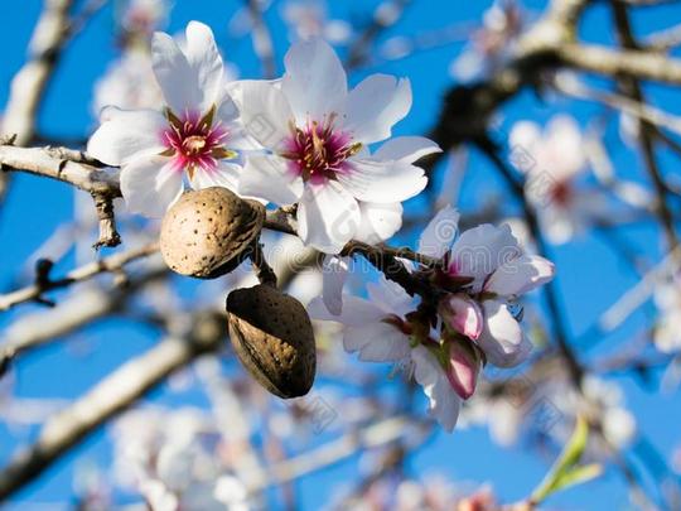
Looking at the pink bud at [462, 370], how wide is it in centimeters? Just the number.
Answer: 0.9
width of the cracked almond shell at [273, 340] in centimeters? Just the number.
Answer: 2.0
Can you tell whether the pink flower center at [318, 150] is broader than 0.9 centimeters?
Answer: yes
